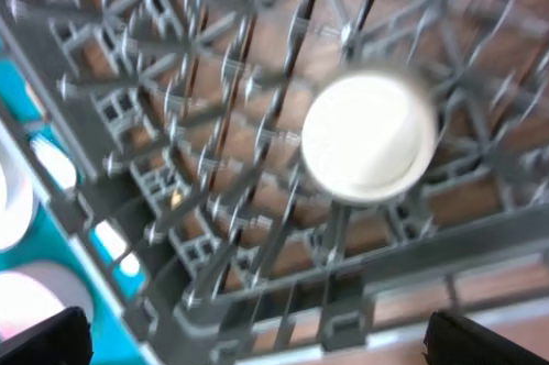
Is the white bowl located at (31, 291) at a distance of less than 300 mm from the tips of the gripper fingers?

No.

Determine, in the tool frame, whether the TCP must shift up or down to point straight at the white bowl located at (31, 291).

Down.

